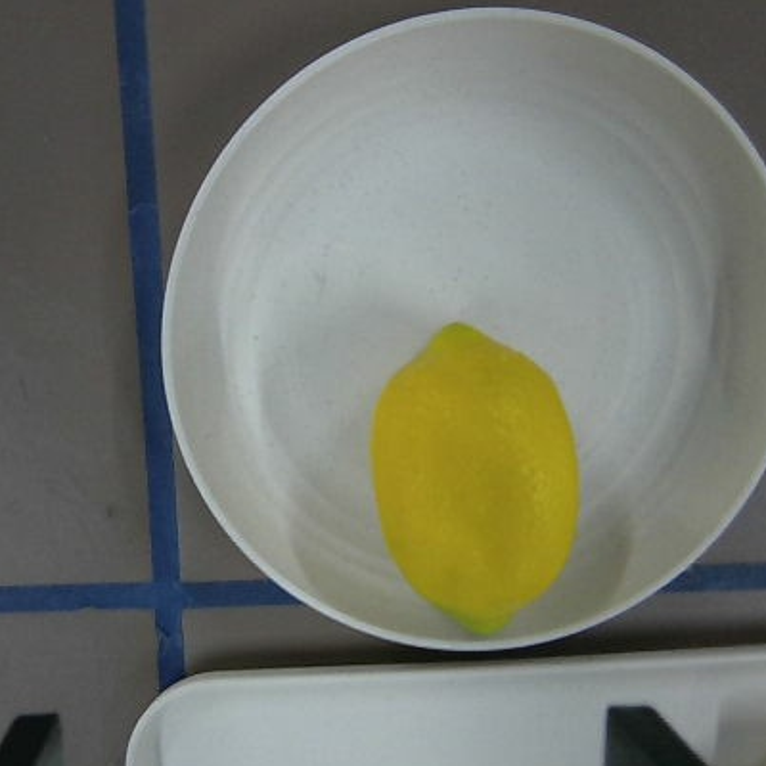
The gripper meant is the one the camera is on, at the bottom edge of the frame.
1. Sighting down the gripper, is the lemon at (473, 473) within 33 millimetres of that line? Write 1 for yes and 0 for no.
0
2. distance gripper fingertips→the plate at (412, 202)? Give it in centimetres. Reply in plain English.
The plate at (412, 202) lies roughly 18.6 centimetres from the fingertips.
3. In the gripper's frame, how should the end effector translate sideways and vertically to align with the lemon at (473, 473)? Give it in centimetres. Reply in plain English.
To line the gripper up with the lemon at (473, 473) in its own frame, it should move 4.7 centimetres to the right and 3.0 centimetres up.
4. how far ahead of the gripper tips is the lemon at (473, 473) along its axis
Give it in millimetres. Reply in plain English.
Projected onto the approach axis, the distance from the fingertips to the lemon at (473, 473) comes to 91 millimetres.
